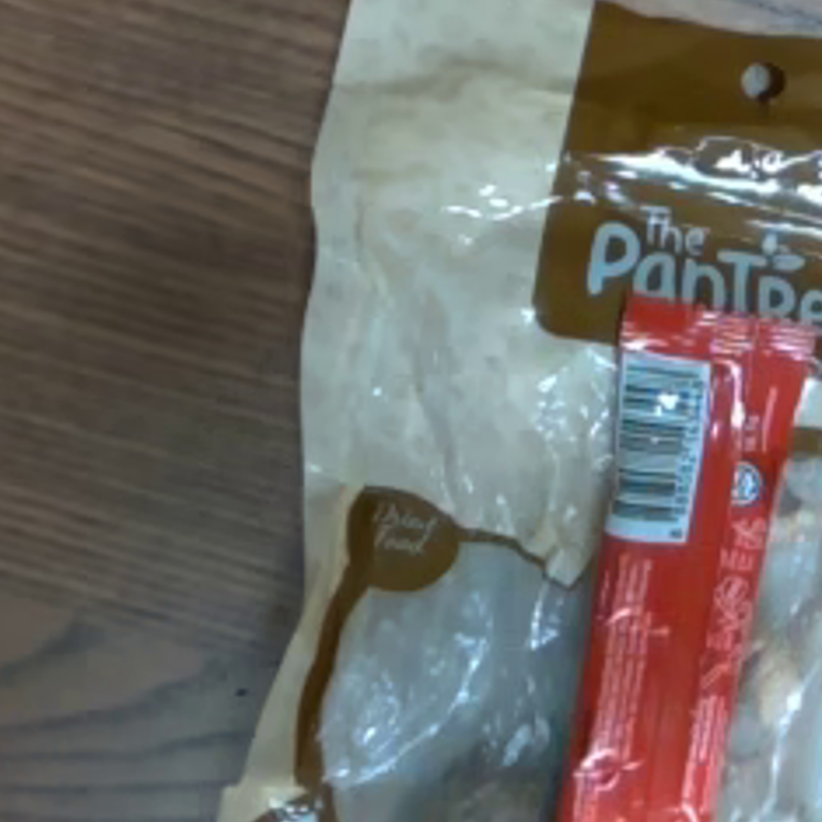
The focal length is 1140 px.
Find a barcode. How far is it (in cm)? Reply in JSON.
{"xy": [662, 383], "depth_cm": 19.7}
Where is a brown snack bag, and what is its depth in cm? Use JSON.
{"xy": [585, 152], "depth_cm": 20.2}
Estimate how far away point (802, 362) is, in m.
0.199
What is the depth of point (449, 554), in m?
0.222
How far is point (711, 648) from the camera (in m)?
0.204
